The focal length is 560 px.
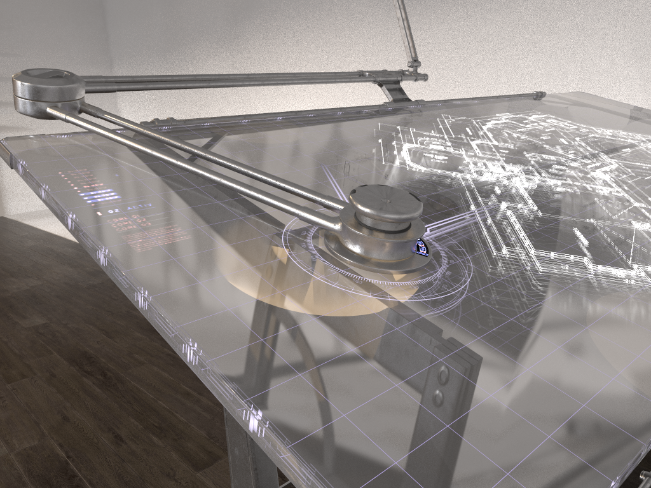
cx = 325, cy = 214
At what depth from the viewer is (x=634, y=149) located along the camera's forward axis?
1435mm

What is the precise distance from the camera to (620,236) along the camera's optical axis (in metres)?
0.88

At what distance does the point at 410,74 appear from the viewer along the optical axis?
1684 millimetres

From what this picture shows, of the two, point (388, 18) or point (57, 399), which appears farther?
point (388, 18)

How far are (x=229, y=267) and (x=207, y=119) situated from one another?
59 centimetres

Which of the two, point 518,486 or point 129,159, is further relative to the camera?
point 129,159

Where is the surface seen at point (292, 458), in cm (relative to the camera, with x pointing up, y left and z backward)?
(-18, 2, -41)

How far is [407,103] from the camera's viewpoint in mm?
1551

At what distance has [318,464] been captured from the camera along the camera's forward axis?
400 millimetres

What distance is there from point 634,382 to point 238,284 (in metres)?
0.40

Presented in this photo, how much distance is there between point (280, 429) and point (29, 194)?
286 inches

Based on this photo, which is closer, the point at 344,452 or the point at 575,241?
the point at 344,452

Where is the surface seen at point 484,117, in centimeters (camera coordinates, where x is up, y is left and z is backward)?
(27, -43, -154)

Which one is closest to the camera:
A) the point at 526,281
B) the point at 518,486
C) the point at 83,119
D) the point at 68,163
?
the point at 518,486

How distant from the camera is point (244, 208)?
778mm

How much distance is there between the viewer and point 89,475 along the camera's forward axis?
152 centimetres

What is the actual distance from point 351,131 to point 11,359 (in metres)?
1.93

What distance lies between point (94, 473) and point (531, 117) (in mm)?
1565

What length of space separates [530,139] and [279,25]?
144 inches

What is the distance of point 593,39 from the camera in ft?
9.34

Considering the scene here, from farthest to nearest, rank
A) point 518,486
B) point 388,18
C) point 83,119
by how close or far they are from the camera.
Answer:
point 388,18, point 83,119, point 518,486

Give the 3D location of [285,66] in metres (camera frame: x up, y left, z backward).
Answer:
(1.23, 0.33, -4.68)

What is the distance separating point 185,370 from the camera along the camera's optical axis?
211 centimetres
